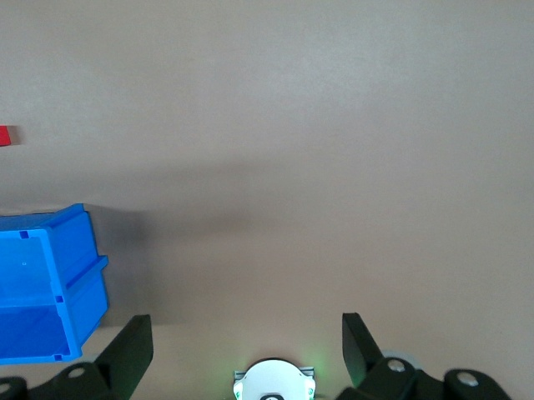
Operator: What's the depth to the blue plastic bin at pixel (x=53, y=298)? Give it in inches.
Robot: approximately 27.2 inches
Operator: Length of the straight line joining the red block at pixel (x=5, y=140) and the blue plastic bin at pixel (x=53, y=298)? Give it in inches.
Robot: approximately 13.3 inches
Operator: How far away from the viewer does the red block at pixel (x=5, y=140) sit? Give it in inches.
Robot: approximately 23.9 inches
